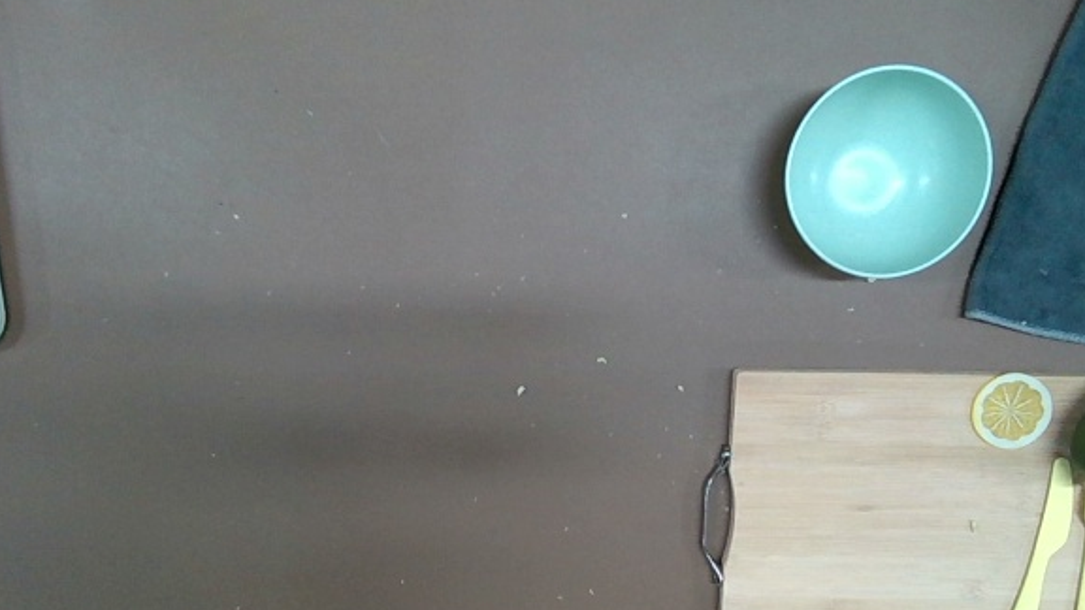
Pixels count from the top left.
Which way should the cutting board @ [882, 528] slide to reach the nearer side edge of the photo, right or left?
right

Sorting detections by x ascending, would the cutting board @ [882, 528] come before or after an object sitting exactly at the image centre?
after

